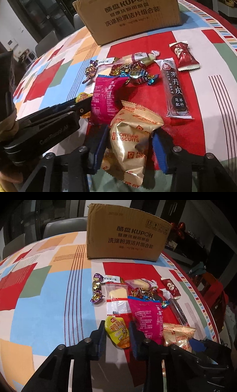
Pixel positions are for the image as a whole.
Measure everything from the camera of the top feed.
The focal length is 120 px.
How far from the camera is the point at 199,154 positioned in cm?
8.6

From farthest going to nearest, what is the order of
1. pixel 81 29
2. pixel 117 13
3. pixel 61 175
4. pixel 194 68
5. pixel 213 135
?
pixel 81 29, pixel 117 13, pixel 194 68, pixel 213 135, pixel 61 175

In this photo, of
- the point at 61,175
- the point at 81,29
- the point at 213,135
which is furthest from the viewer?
the point at 81,29

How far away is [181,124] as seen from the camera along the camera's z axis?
11.3cm

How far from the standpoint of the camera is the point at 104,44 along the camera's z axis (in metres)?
0.304

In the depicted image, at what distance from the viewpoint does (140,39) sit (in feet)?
0.801

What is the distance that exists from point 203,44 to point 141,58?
12.7cm

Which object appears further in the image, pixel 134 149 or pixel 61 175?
pixel 134 149

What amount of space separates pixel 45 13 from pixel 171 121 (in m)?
2.050

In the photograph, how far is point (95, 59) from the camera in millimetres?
273

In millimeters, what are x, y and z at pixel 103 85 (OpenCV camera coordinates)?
(-20, -14, 156)

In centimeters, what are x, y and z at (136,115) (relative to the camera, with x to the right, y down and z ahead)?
(1.7, 1.8, 10.9)

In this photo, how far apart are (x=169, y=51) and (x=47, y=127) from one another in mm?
209

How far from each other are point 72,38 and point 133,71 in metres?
0.541

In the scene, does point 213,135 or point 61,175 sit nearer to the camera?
point 61,175

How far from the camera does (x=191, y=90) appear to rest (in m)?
0.128

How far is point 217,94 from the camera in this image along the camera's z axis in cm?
10.6

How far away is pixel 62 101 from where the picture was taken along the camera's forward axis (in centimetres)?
23.7

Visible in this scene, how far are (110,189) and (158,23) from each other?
323mm

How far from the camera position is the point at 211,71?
12.6 cm

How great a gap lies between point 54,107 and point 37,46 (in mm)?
1071

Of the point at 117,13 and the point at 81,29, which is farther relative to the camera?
the point at 81,29

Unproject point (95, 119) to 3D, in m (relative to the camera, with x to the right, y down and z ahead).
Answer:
(-0.031, 0.031, 0.152)
